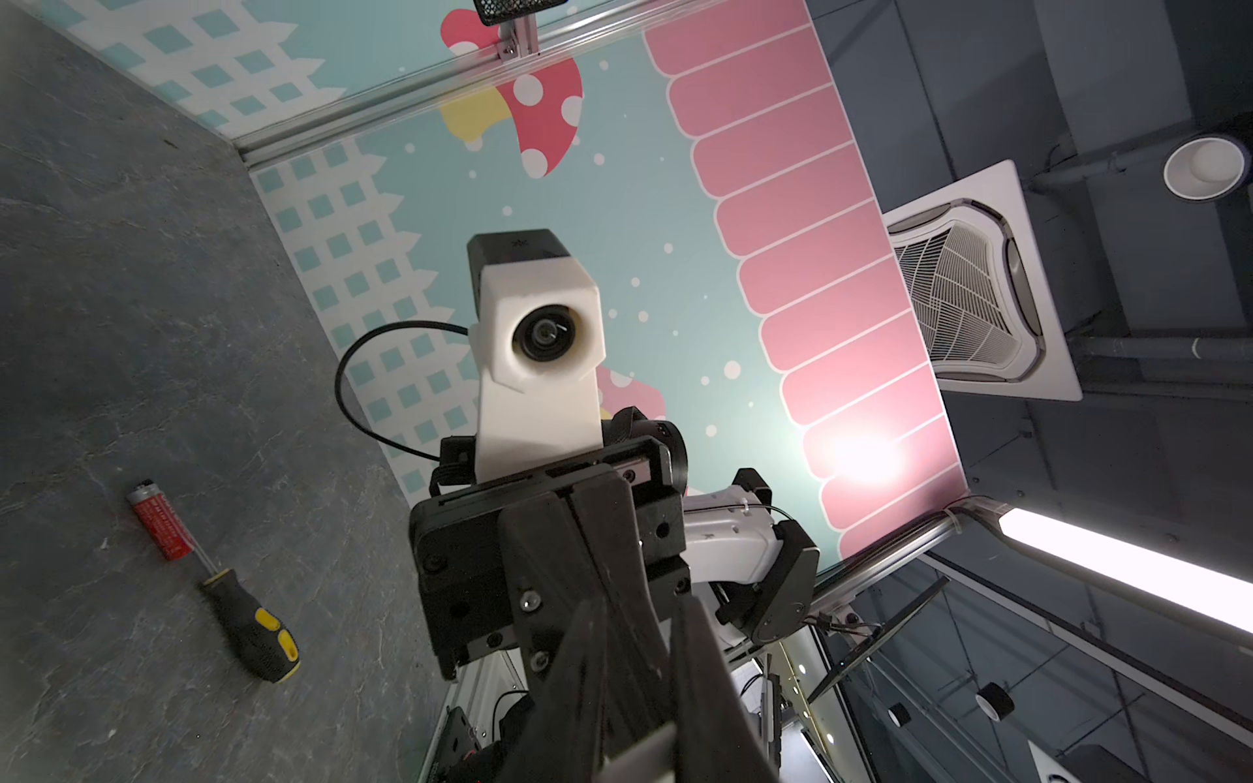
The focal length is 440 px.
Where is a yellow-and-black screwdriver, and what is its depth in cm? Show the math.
Position in the image: (263, 643)
Opposite edges: (131, 492), (290, 675)
Apparent span = √((290 − 131)² + (675 − 492)²) = 242 px
True span ≈ 15.2 cm
Distance = focal length × true span / apparent span = 440 × 15.2 / 242 = 27.6 cm
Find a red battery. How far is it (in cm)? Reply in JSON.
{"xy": [150, 504], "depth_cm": 27.8}
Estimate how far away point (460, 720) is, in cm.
50.8
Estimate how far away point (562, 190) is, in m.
0.728
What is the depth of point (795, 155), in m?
0.788
